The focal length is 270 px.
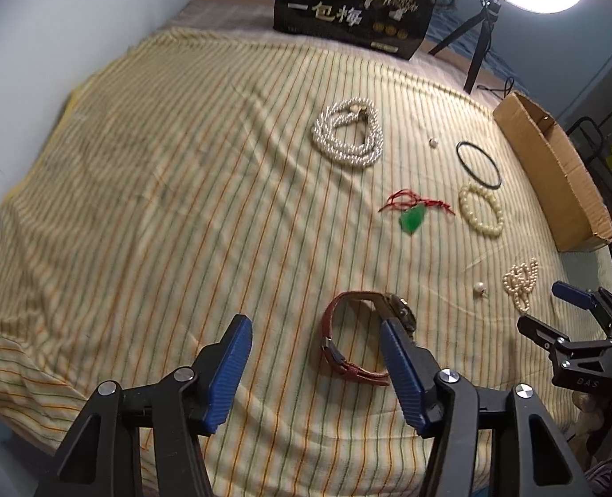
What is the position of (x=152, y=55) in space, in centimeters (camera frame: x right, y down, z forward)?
(-19.9, -24.8, 24.4)

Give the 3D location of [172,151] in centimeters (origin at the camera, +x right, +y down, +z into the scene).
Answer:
(-10.8, -7.8, 19.2)

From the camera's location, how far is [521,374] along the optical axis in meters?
0.170

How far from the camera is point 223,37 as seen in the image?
0.911 ft

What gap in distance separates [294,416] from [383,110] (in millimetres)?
293

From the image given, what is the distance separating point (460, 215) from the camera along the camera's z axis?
225mm

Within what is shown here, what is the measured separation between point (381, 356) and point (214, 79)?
293 millimetres

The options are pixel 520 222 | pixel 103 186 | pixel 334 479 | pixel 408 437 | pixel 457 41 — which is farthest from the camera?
pixel 457 41

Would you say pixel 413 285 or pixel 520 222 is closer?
pixel 413 285

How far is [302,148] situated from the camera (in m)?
0.214

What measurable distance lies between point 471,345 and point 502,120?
14.03 inches

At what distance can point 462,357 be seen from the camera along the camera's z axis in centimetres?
17.1

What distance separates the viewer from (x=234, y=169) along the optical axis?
0.195 m

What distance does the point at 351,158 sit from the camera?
0.696 ft

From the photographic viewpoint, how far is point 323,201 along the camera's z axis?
199 millimetres

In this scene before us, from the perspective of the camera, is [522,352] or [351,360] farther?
[522,352]

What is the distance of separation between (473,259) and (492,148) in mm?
200
